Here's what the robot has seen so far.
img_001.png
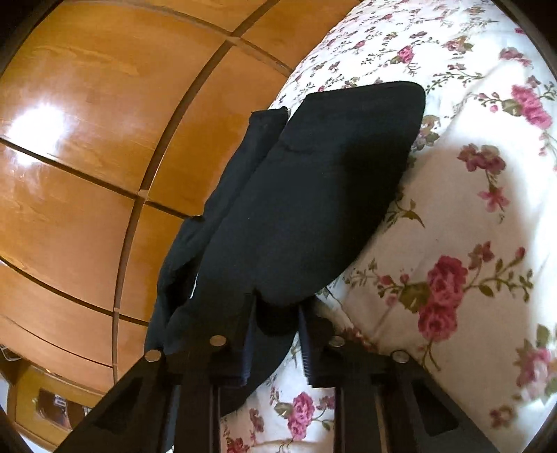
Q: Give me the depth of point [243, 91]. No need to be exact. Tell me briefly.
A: The depth is 36 centimeters.
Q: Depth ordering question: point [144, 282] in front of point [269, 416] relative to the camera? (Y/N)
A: N.
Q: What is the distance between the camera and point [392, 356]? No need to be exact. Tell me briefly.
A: That's 6 centimeters.
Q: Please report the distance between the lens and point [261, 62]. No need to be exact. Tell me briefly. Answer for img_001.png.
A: About 33 centimeters.
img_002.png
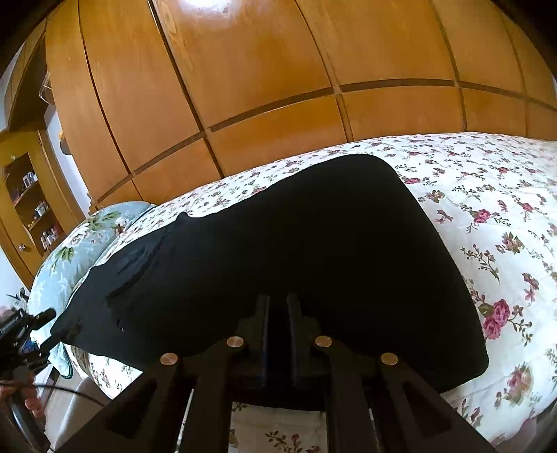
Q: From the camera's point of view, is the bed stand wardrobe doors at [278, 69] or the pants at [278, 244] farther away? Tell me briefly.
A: The bed stand wardrobe doors is further.
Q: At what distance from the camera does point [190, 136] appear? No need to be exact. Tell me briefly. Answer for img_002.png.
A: Approximately 57 centimeters.
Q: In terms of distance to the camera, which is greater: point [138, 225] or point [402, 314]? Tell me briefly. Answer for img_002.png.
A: My answer is point [138, 225].
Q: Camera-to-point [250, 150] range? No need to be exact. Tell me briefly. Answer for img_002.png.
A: I'd estimate 58 centimeters.
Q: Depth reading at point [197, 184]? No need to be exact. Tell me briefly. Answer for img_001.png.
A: The camera is 42 centimeters from point [197, 184].
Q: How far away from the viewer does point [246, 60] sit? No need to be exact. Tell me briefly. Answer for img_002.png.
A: 41 centimeters or so.
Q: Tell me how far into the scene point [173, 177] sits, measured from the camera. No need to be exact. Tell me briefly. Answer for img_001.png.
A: It's roughly 39 centimeters from the lens.
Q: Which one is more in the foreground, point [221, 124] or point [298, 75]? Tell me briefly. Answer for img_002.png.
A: Point [298, 75], it seems.
